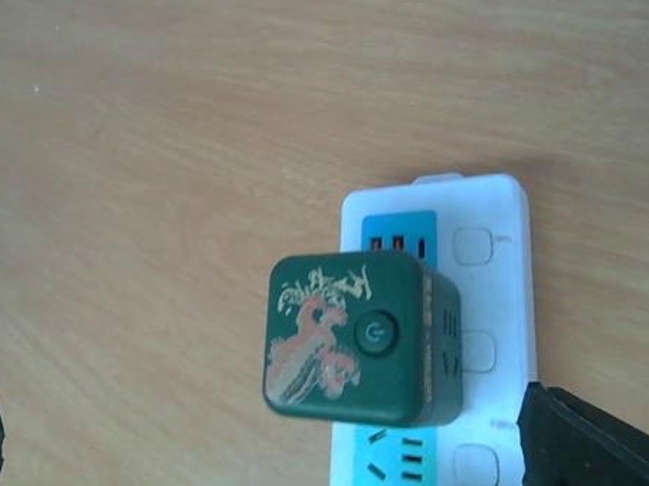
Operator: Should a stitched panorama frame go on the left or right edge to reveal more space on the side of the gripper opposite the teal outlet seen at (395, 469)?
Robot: left
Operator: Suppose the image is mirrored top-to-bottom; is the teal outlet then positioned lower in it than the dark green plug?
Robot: no
